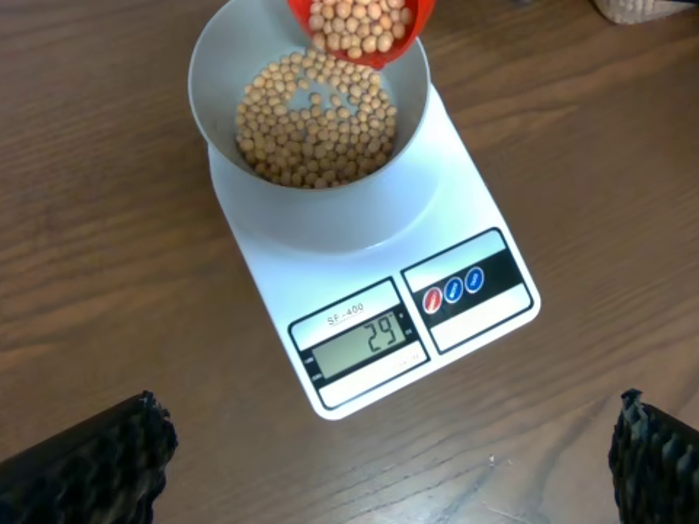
pale bowl (x, y): (219, 60)
estimated depth of point (530, 31) (mm): 339
closer: point (622, 57) or point (370, 399): point (370, 399)
